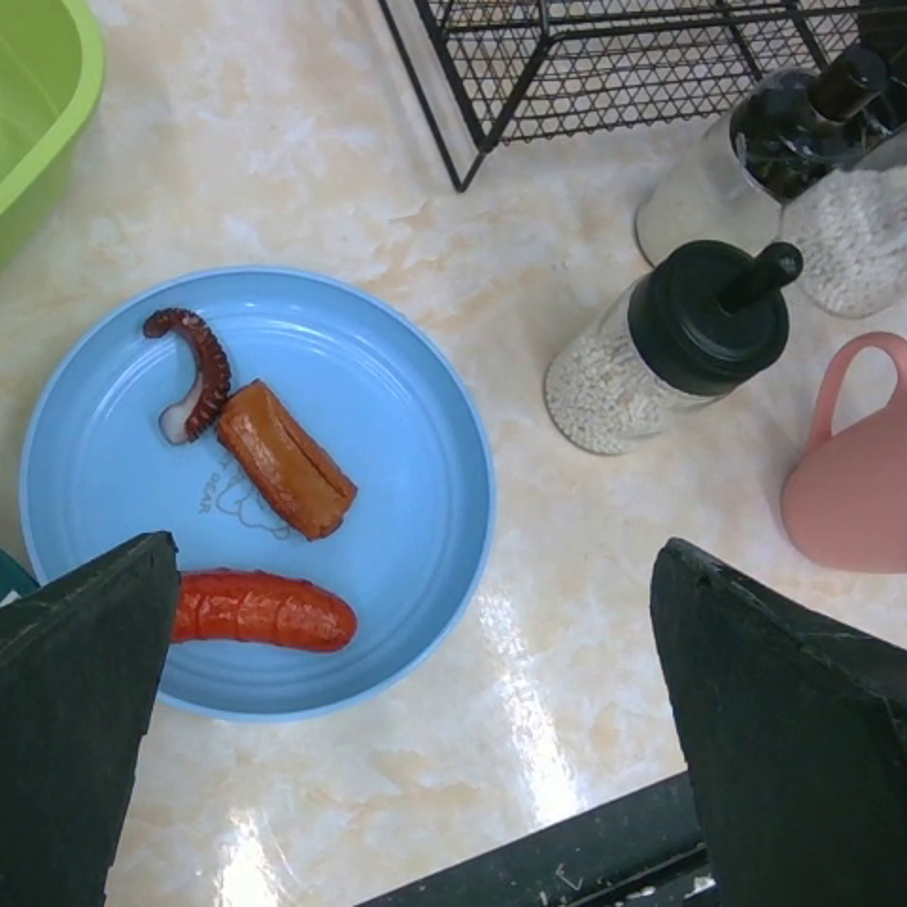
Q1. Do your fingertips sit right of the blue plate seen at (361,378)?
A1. yep

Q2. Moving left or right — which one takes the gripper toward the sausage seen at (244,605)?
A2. left

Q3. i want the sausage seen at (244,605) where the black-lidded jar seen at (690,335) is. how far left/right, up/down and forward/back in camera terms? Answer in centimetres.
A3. 17.6 to the right, 10.7 up, 0.5 back

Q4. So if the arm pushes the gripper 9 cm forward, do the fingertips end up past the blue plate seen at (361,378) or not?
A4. nope

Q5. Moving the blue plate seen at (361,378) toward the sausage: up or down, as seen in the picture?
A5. down

